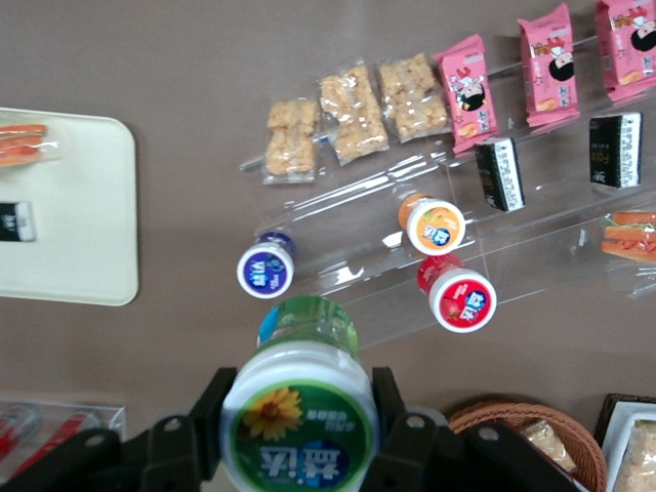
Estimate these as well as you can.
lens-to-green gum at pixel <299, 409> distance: 12.7 cm
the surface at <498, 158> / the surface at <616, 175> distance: 12.8 cm
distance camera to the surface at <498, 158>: 39.8 cm
